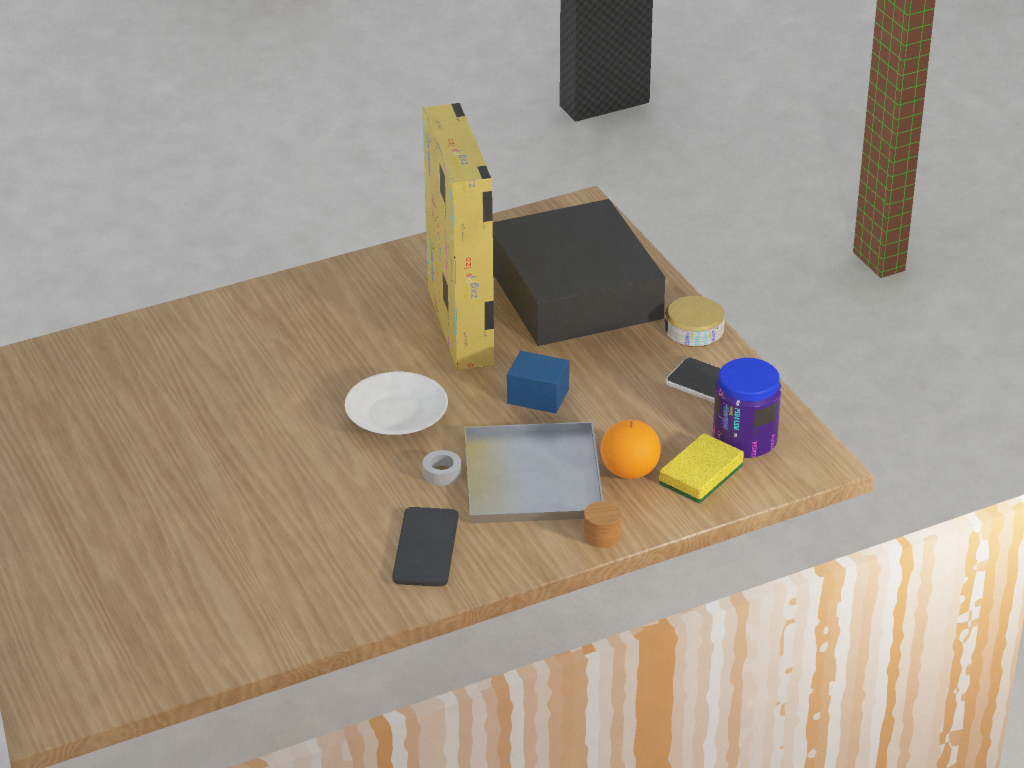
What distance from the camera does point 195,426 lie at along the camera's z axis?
3.34m

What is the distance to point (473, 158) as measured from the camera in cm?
329.9

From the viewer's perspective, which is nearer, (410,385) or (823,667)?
(823,667)

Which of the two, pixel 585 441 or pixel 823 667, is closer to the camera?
pixel 823 667

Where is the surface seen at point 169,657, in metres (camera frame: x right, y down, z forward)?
(-0.418, 0.334, 2.977)

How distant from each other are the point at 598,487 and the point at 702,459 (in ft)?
0.47

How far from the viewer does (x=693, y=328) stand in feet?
11.34

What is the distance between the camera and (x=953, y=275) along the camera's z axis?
5.07 metres

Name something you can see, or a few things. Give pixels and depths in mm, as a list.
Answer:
- jar [747,406]: 3219 mm
- block [538,382]: 3334 mm

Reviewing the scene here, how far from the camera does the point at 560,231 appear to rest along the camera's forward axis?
3582mm

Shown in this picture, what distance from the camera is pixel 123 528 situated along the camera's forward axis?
3.17 m

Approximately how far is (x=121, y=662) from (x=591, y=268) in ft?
3.09

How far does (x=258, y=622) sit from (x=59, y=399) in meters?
0.55

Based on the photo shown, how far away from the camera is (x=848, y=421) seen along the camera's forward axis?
468.3 cm

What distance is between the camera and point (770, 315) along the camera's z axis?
4962 mm

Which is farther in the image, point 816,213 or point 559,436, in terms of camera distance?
point 816,213

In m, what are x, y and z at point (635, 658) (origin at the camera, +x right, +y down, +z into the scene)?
(0.138, 0.307, 2.729)

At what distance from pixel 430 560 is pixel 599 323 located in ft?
1.81
